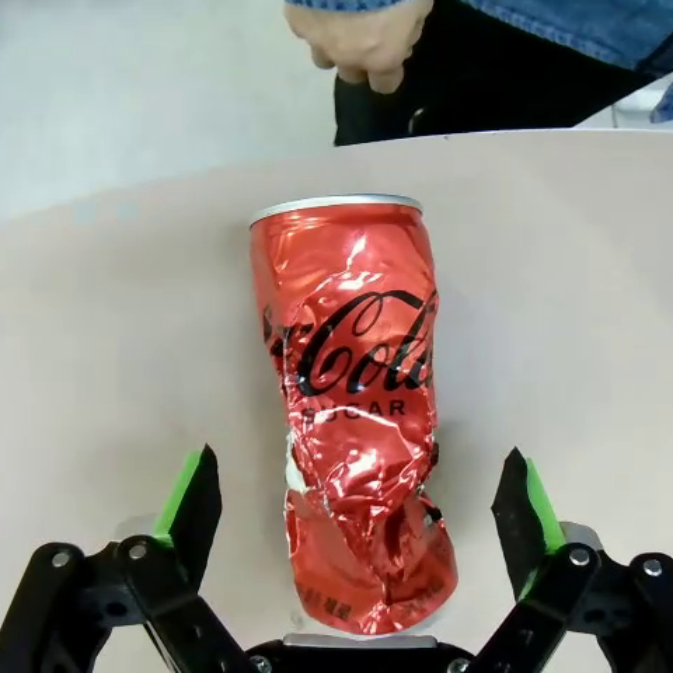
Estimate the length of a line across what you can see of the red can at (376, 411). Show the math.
Real size ≈ 4.0 cm
Edges: (288, 424), (434, 404)
Size in the image = √((434 − 288)² + (424 − 404)²) = 147 px
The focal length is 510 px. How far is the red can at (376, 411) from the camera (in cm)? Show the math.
Depth = focal length × real size / size in the image = 510 × 4.0 / 147 = 13.9 cm
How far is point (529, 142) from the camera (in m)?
0.176
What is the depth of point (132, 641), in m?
0.177
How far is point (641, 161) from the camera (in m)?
0.180
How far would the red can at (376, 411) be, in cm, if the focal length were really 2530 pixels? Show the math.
Depth = focal length × real size / size in the image = 2530 × 4.0 / 147 = 68.8 cm
